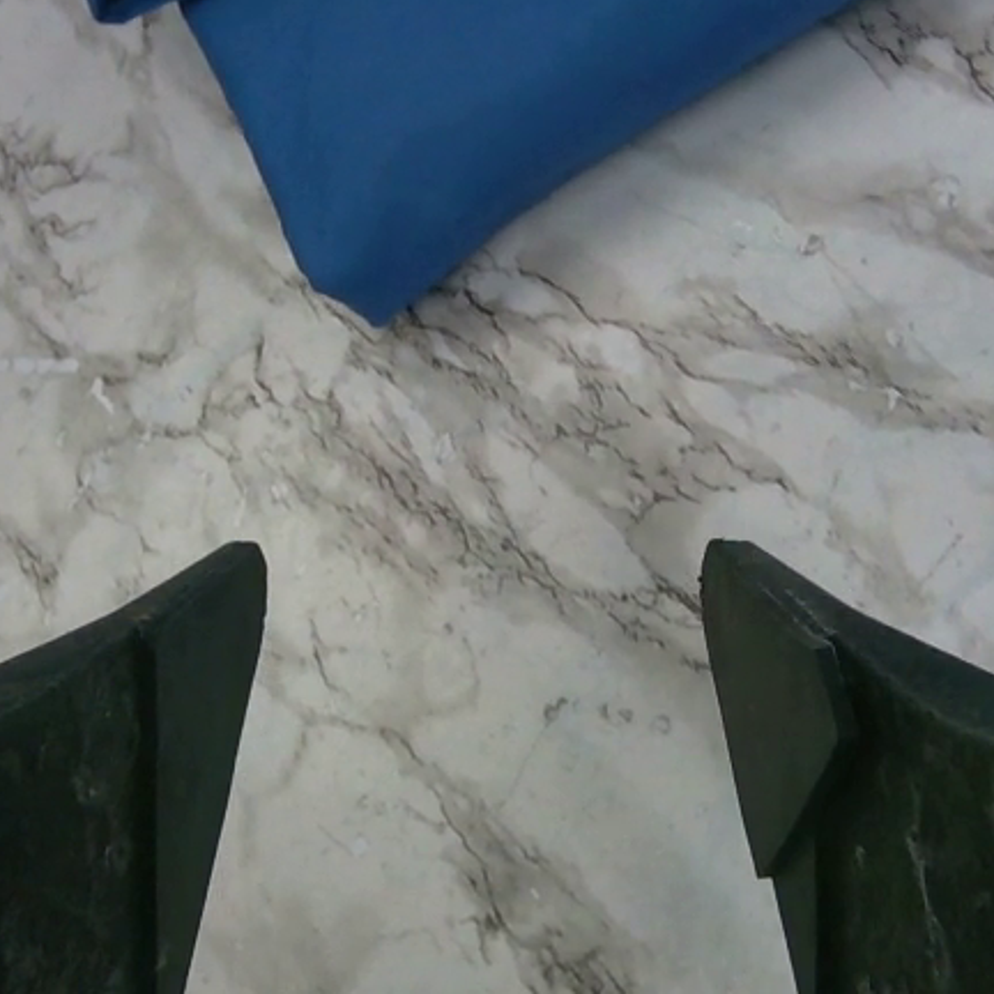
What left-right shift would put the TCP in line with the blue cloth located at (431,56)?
Left 1.9cm
